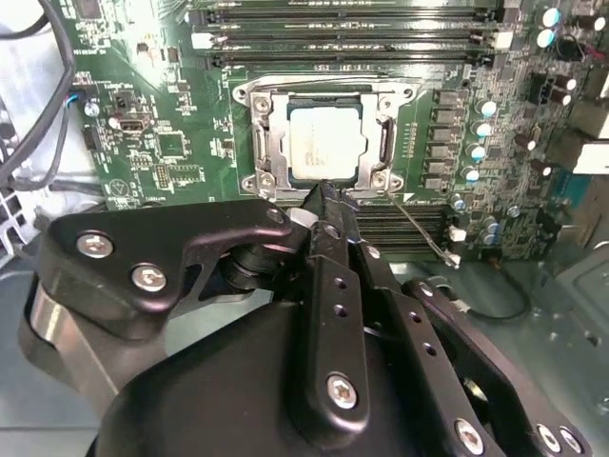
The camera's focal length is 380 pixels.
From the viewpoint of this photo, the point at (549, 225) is 242 millimetres away.
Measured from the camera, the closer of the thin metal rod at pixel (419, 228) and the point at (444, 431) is the point at (444, 431).
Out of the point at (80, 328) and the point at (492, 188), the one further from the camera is the point at (492, 188).
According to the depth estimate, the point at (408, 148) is 229 millimetres from the camera.
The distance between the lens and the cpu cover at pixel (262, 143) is 221 millimetres.
